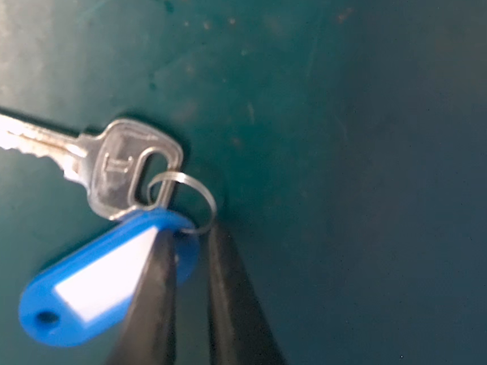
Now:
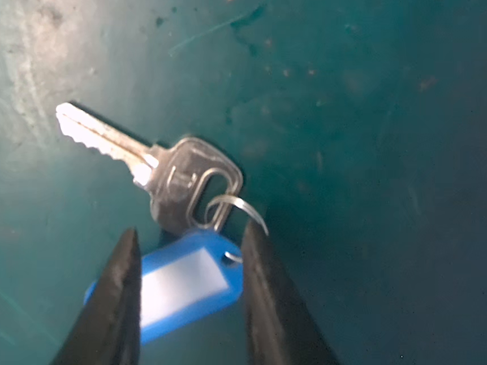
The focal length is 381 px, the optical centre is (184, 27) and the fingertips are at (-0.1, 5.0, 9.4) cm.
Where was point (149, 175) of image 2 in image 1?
[79, 167]
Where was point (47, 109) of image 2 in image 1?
out of view
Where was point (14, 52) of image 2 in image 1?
out of view
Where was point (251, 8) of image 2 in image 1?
out of view
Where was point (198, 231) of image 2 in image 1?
[143, 212]
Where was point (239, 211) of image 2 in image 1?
[184, 187]
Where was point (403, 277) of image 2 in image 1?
[342, 211]
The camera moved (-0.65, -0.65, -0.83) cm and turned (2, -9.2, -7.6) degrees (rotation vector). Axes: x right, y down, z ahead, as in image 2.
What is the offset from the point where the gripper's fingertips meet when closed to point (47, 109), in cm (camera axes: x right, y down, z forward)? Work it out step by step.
Same point in image 1: out of view, so can't triangulate
Depth ≈ 10.8 cm
Right of the camera = (x − centre x) × depth ÷ focal length = (47 − 184) × 10.8 ÷ 381 = -3.9 cm
Down from the camera = (y − centre y) × depth ÷ focal length = (109 − 27) × 10.8 ÷ 381 = 2.3 cm
From the fingertips = (right, down, depth) − fingertips = (-3.9, 2.3, 10.8) − (-0.1, 5.0, 9.4) = (-3.8, -2.7, 1.4) cm
Between the fingers? no
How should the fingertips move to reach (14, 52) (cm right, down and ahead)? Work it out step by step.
Same point in image 1: out of view, so can't triangulate
Depth ≈ 10.8 cm
Right of the camera = (x − centre x) × depth ÷ focal length = (14 − 184) × 10.8 ÷ 381 = -4.8 cm
Down from the camera = (y − centre y) × depth ÷ focal length = (52 − 27) × 10.8 ÷ 381 = 0.7 cm
From the fingertips = (right, down, depth) − fingertips = (-4.8, 0.7, 10.8) − (-0.1, 5.0, 9.4) = (-4.7, -4.3, 1.4) cm
Between the fingers? no
